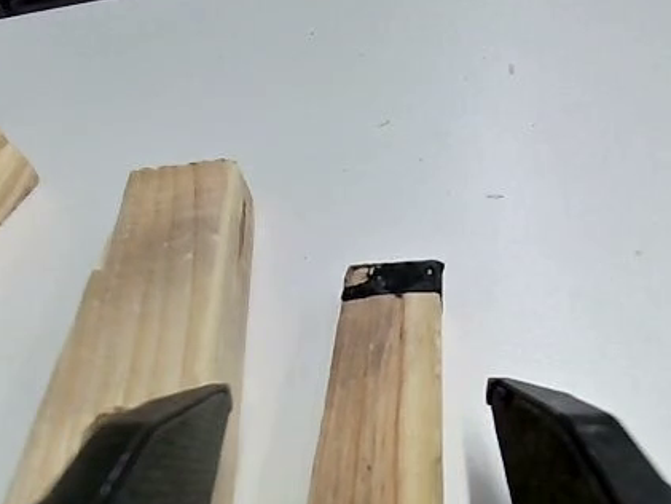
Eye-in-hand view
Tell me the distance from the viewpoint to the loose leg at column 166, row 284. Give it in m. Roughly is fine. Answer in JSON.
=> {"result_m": 0.13}
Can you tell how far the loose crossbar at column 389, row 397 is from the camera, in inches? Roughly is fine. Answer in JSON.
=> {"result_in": 4}
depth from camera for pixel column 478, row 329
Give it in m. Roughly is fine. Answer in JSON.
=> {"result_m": 0.12}
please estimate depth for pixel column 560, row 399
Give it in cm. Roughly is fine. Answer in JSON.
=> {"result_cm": 8}
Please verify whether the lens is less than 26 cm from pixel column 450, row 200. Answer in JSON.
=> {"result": true}
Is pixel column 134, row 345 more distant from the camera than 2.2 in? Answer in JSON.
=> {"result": true}
